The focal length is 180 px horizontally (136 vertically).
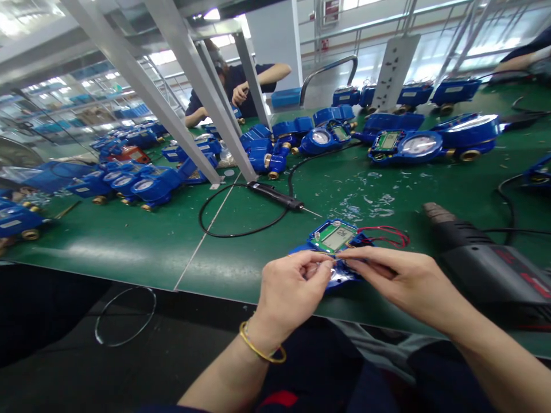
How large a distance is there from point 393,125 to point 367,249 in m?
0.566

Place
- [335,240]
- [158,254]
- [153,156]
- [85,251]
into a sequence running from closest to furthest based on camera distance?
[335,240]
[158,254]
[85,251]
[153,156]

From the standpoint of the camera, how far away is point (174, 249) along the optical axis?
1.437 feet

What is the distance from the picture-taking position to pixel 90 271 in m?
0.434

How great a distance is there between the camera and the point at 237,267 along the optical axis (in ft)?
1.231

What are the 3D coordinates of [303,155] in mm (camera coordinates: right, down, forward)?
(97, -240, 643)

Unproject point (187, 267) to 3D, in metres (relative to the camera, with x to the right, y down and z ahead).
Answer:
(-0.199, 0.185, 0.397)

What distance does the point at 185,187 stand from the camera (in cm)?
64.7

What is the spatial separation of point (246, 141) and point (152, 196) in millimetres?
393

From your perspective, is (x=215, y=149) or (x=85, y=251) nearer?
(x=85, y=251)

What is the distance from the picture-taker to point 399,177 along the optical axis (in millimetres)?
488

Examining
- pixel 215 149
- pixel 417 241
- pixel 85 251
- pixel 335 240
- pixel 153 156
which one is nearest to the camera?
pixel 335 240

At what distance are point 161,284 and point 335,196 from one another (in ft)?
1.607

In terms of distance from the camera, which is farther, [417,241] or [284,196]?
[284,196]

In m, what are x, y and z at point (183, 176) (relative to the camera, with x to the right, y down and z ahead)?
(-0.320, -0.137, 0.613)

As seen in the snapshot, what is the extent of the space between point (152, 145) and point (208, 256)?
3.250 feet

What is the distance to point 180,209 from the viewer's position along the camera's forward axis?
0.556m

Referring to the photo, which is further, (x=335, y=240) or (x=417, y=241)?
(x=417, y=241)

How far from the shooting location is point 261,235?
0.428 m

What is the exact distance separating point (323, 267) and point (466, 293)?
0.234 metres

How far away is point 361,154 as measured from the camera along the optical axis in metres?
0.612

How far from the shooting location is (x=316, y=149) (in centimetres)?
60.4

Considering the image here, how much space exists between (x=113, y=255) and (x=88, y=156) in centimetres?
90.5
